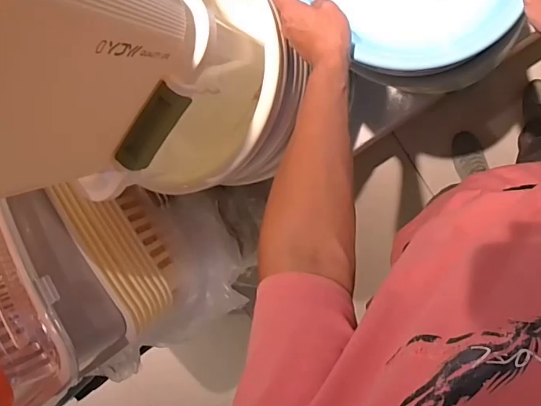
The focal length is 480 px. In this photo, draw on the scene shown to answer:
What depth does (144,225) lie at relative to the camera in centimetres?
81.1

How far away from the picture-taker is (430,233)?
408 mm

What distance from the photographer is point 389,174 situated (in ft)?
4.766

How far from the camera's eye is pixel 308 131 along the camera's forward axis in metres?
0.453

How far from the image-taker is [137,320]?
2.185 ft

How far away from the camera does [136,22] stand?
1.204ft

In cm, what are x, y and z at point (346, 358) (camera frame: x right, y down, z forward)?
(4.4, 10.2, 30.0)

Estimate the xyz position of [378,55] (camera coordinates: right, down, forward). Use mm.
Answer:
(133, -187, 578)

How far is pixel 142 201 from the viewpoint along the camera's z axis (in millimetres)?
801

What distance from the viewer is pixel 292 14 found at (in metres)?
0.533

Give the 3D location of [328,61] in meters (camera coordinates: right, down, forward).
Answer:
(0.059, -0.149, 0.493)

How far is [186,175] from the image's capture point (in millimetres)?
636
